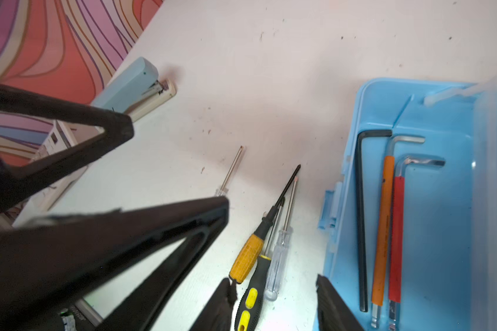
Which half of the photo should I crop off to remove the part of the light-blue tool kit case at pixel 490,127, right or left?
Right.
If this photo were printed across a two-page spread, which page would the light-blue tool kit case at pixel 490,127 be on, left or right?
Right.
